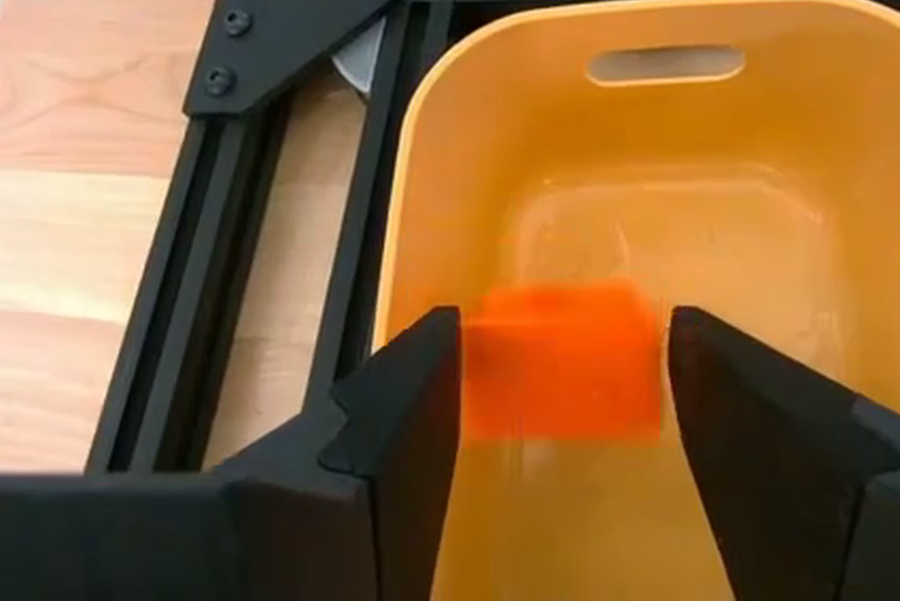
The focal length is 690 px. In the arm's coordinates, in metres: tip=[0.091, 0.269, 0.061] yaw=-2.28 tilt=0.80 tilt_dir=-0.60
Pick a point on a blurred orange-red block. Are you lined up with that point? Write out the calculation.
Blurred orange-red block: pixel (557, 364)
Where the gripper would land if it went straight down: (561, 352)
Error right in the image ≈ -0.002 m
Error up in the image ≈ -0.001 m
Image right, in the arm's axes = (cos(yaw), sin(yaw)) = (cos(-2.28), sin(-2.28)) = (-0.651, -0.759)
Image up, in the arm's axes = (-sin(yaw), cos(yaw)) = (0.759, -0.651)
Move = error right · image right + error up · image up = -0.002 · (-0.651, -0.759) + (-0.001) · (0.759, -0.651) = (0.001, 0.002) m
Target = tip + move = (0.091, 0.269) + (0.001, 0.002) = (0.092, 0.271) m
Distance to move = √(0.001² + 0.002²) = 0.002 m
Lined up (within 0.02 m)? 0.002 < 0.02, so yes
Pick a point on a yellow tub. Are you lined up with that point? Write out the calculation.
Yellow tub: pixel (448, 200)
Where the gripper would land if it went straight down: (561, 352)
Error right in the image ≈ -0.026 m
Error up in the image ≈ 0.044 m
Image right, in the arm's axes = (cos(yaw), sin(yaw)) = (cos(-2.28), sin(-2.28)) = (-0.651, -0.759)
Image up, in the arm's axes = (-sin(yaw), cos(yaw)) = (0.759, -0.651)
Move = error right · image right + error up · image up = -0.026 · (-0.651, -0.759) + 0.044 · (0.759, -0.651) = (0.050, -0.009) m
Target = tip + move = (0.091, 0.269) + (0.050, -0.009) = (0.141, 0.260) m
Distance to move = √(0.050² + (-0.009)²) = 0.051 m
Lined up (within 0.02 m)? 0.051 ≥ 0.02, so no
